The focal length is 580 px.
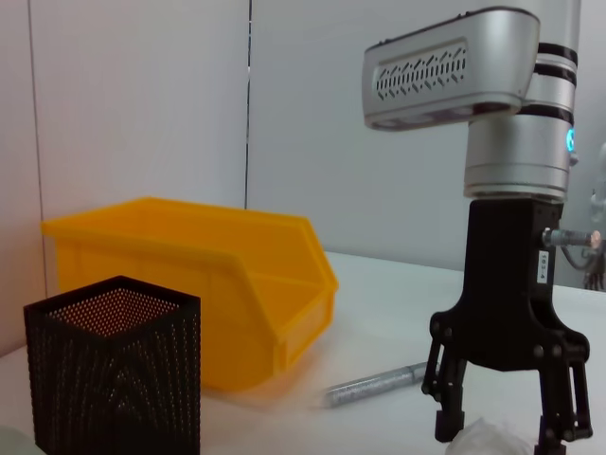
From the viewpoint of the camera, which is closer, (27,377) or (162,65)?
(27,377)

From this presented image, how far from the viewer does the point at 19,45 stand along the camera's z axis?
492 millimetres

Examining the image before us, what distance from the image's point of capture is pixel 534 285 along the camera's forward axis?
0.295 meters

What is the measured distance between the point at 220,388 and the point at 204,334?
4.7 centimetres

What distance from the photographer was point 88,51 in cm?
56.5

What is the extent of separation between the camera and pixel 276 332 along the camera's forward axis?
414 millimetres

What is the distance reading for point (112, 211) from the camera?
544 mm

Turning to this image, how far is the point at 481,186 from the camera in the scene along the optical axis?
1.005 ft

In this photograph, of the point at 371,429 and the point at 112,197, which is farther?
the point at 112,197

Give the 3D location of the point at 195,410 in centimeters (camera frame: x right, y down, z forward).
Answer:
(-6.3, 11.4, 36.5)

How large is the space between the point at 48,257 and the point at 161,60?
0.863ft

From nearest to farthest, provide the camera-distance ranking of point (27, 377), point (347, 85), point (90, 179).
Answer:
1. point (27, 377)
2. point (90, 179)
3. point (347, 85)

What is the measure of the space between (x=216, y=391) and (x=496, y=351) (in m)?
0.240

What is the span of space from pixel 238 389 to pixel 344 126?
1.605 feet

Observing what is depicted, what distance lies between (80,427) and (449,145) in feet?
2.040

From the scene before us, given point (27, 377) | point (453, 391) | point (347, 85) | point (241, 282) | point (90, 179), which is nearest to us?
point (453, 391)

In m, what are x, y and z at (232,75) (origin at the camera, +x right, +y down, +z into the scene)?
(-0.091, -0.221, 0.826)

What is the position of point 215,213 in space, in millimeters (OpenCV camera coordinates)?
(-78, -16, 559)

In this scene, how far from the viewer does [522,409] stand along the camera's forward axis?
453 mm

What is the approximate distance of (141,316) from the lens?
38.1 cm

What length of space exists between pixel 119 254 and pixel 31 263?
0.135 metres

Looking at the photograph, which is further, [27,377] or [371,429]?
[27,377]

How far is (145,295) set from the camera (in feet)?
1.235
